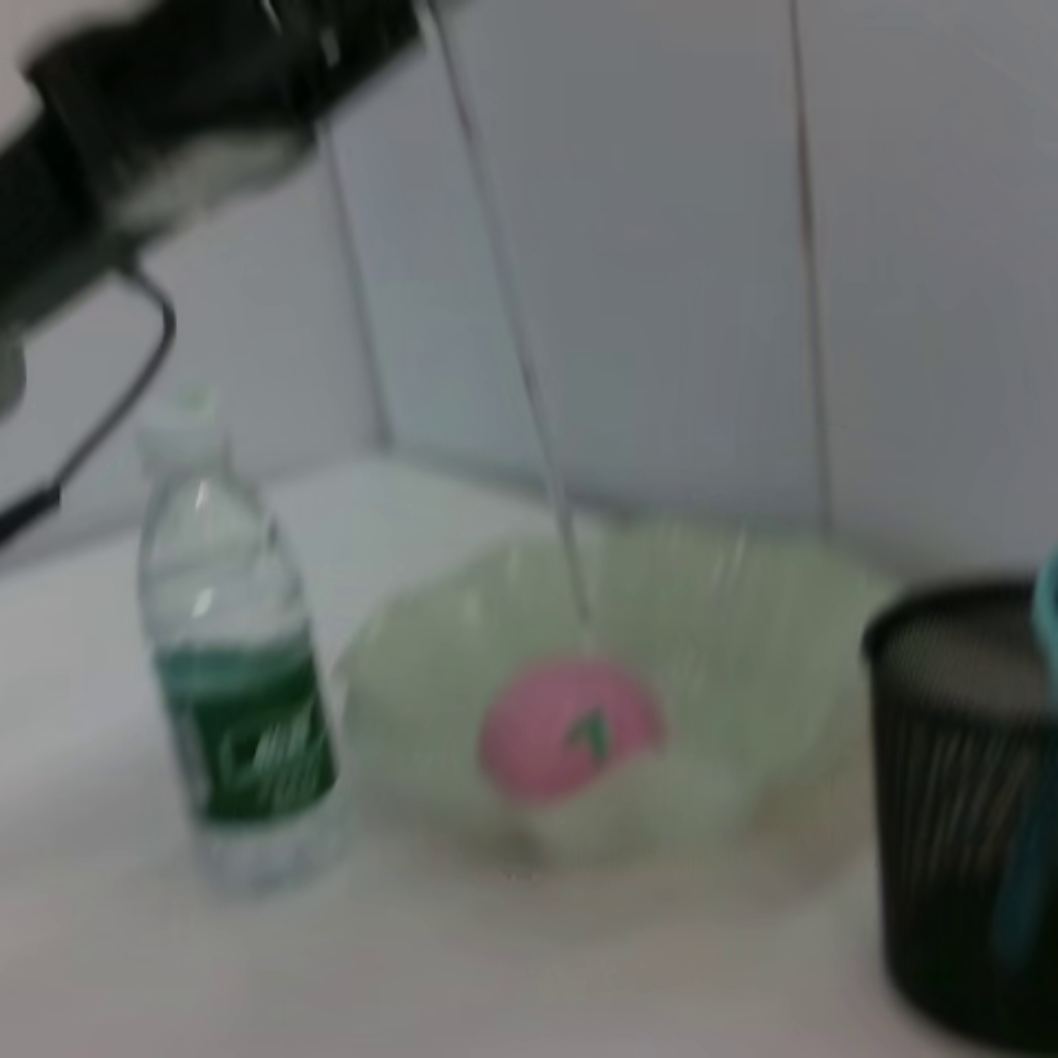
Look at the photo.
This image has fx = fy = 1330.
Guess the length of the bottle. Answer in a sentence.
It's about 17.9 centimeters long.
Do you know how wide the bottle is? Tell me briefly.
Probably around 5.9 centimeters.
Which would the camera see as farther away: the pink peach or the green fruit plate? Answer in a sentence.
It would be the green fruit plate.
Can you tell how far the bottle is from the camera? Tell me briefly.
Roughly 46.6 centimeters from the viewpoint.
